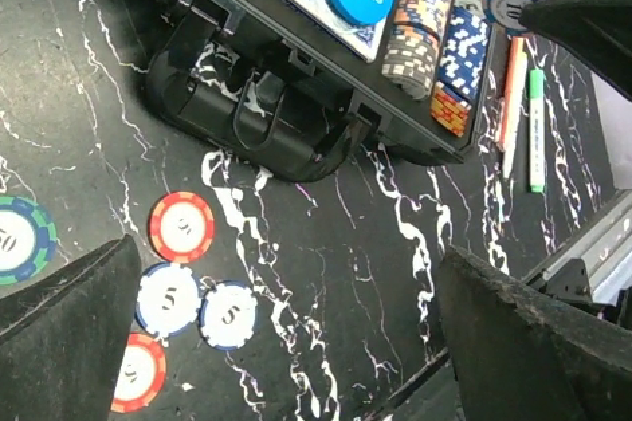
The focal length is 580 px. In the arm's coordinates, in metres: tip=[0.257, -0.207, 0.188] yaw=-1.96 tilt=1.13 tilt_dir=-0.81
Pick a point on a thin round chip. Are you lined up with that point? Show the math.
Thin round chip: pixel (4, 236)
Where the gripper would land, going straight down: (55, 244)
Gap right in the picture: about -0.024 m
Gap up in the picture: about 0.003 m
Picture right, in the arm's axes = (cos(yaw), sin(yaw)) = (cos(-1.96), sin(-1.96)) = (-0.379, -0.925)
Picture up, in the arm's axes = (-sin(yaw), cos(yaw)) = (0.925, -0.379)
Move = gap right * picture right + gap up * picture up = -0.024 * (-0.379, -0.925) + 0.003 * (0.925, -0.379) = (0.012, 0.021) m
Target = tip + move = (0.257, -0.207) + (0.012, 0.021) = (0.269, -0.186) m
Distance to move = sqrt(0.012^2 + 0.021^2) = 0.024 m
Lined up (within 0.02 m)? 0.024 >= 0.02, so no
